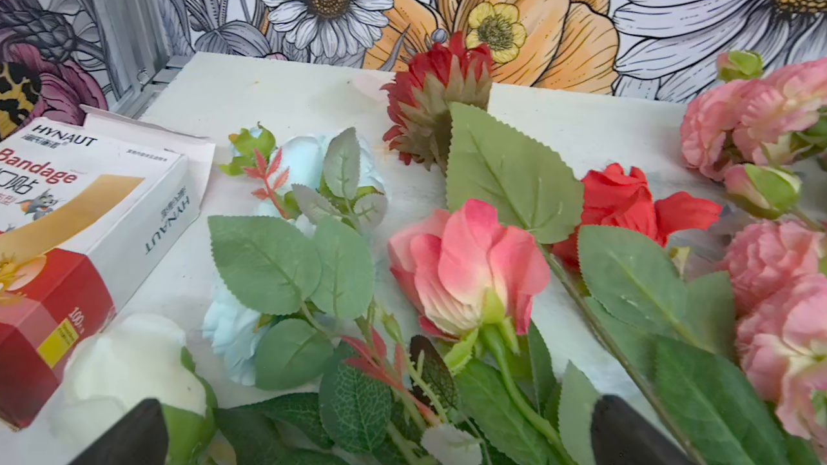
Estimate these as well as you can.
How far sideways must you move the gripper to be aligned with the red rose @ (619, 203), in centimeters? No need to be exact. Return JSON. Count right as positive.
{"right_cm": 13}

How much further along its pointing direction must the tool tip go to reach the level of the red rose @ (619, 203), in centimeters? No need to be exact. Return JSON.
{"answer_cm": 15}

